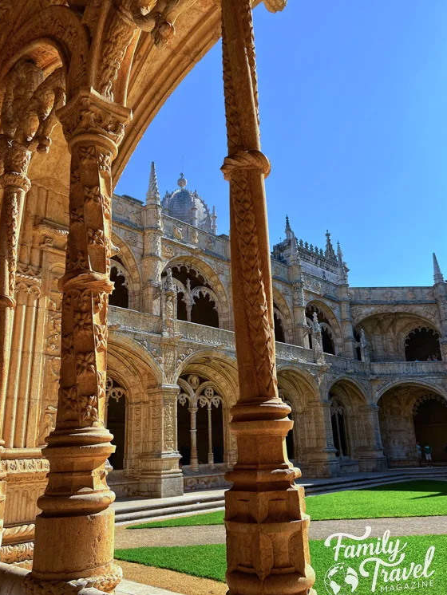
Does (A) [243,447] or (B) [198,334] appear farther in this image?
(B) [198,334]

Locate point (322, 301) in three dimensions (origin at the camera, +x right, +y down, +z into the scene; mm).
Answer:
(4747, 212, 22789)

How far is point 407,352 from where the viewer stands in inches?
1080

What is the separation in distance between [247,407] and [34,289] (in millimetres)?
3957

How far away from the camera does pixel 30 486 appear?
15.5ft

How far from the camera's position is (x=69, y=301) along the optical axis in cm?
282

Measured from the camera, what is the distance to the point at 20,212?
4.79 meters

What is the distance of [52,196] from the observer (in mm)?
5808

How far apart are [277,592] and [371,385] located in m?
21.8

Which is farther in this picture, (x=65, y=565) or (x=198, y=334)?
(x=198, y=334)

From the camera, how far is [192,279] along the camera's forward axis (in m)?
18.4

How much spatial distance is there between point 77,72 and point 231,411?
2.69 metres

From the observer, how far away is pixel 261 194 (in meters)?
2.48

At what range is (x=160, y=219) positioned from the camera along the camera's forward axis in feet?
50.8

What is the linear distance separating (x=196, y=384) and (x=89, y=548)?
46.7 feet

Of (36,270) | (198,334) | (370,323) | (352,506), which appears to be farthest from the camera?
(370,323)

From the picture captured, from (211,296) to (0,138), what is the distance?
1320cm

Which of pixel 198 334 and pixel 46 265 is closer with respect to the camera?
pixel 46 265

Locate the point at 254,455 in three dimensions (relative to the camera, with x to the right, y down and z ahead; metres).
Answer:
(0.13, 0.68, 2.05)

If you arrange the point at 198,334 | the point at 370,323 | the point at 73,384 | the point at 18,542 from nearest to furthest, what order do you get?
the point at 73,384
the point at 18,542
the point at 198,334
the point at 370,323

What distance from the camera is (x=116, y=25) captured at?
11.2 ft

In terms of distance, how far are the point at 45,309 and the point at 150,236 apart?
395 inches

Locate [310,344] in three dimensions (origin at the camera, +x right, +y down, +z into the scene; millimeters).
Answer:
(4026, 2211, 22166)
